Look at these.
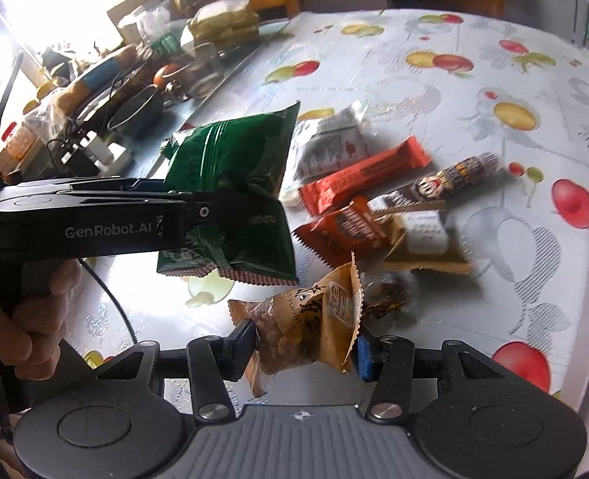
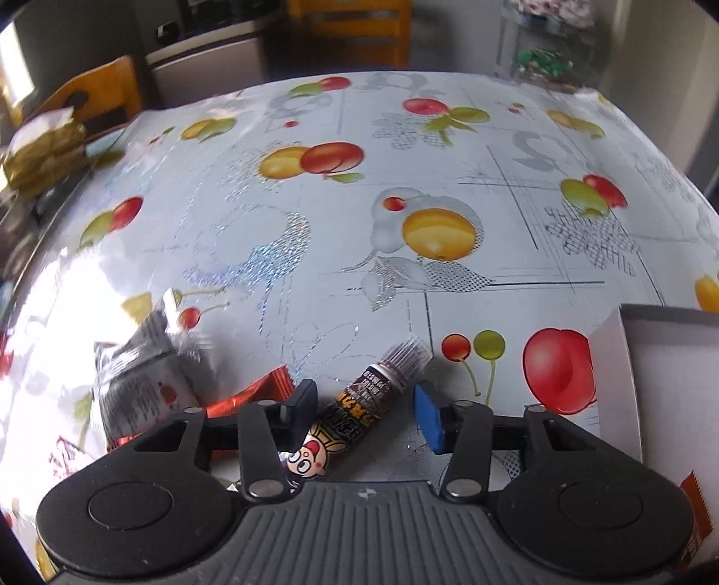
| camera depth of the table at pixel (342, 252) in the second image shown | 22.6 centimetres |
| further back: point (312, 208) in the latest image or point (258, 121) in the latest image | point (258, 121) in the latest image |
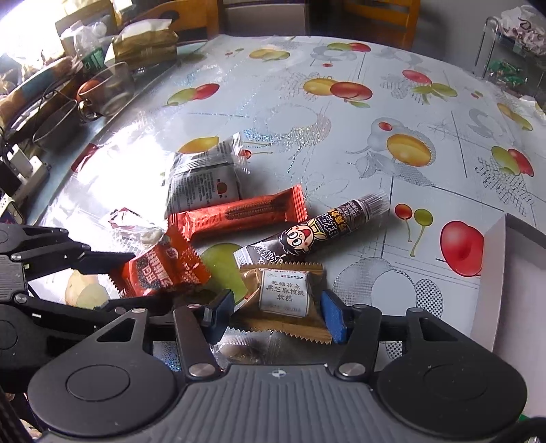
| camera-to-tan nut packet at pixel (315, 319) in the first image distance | 12.4 centimetres |
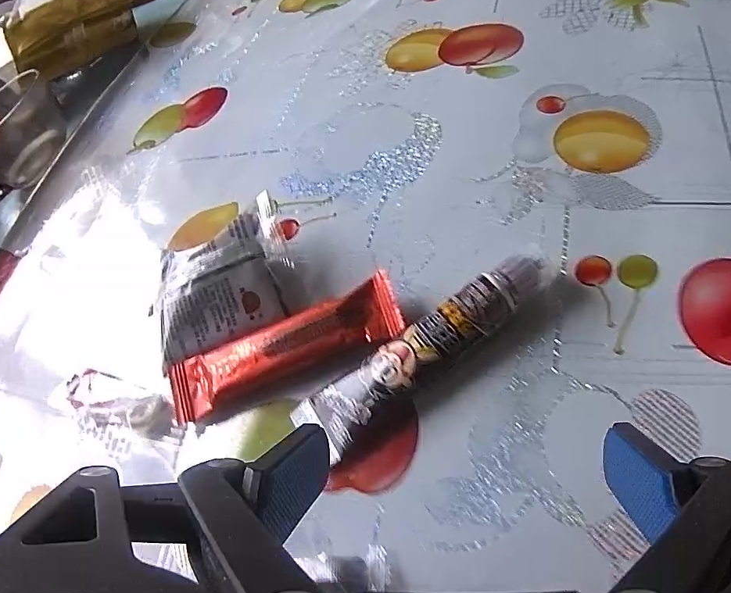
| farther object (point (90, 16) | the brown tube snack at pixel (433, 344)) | point (90, 16) |
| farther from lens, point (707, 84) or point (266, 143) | point (266, 143) |
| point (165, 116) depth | 46.3 centimetres |
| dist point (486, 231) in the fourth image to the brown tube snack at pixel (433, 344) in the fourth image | 7.6 centimetres |
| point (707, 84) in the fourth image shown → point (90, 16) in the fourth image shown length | 60.3 centimetres |
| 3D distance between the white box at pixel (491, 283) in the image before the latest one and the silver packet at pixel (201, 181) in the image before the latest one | 25.6 centimetres |
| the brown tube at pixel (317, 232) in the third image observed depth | 18.8 centimetres |
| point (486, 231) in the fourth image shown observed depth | 28.3 centimetres |
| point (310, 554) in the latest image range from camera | 22.0 centimetres |
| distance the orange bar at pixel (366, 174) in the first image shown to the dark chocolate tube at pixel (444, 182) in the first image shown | 6.9 centimetres |
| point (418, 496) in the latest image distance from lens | 22.0 centimetres |
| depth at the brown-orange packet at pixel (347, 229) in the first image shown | 21.3 centimetres |
